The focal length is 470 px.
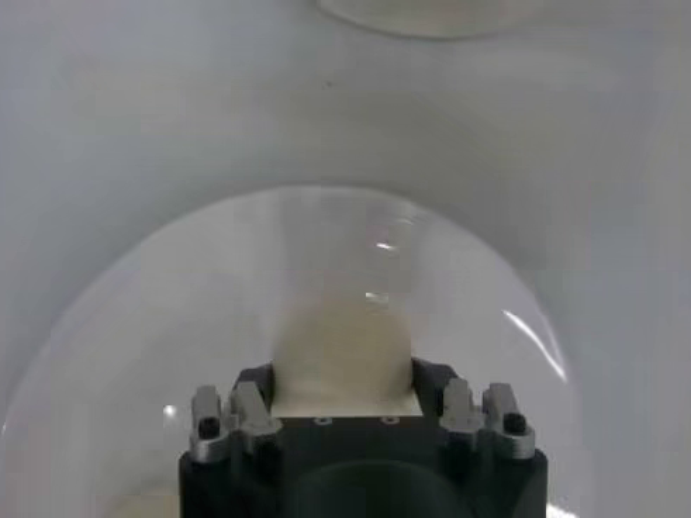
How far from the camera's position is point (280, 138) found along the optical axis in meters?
0.25

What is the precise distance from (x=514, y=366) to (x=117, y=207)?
9.25 inches

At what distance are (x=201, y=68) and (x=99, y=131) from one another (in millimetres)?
62

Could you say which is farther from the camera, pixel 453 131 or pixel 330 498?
pixel 453 131

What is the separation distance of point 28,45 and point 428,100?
0.694 ft

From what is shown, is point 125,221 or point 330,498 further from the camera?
point 125,221

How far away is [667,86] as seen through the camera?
30.9 cm

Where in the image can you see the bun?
[342, 331]

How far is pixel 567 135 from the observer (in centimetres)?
29.2

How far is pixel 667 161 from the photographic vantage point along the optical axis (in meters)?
0.31

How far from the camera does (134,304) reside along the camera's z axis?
221mm

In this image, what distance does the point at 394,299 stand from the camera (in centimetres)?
25.4

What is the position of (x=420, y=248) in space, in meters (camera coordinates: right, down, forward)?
(0.040, -0.006, 0.253)

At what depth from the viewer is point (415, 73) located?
270 mm

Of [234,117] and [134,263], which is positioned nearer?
[134,263]

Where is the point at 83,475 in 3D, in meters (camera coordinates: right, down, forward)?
(-0.130, 0.107, 0.221)

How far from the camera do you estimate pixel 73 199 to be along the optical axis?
22.8 cm

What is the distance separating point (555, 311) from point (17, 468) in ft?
0.99
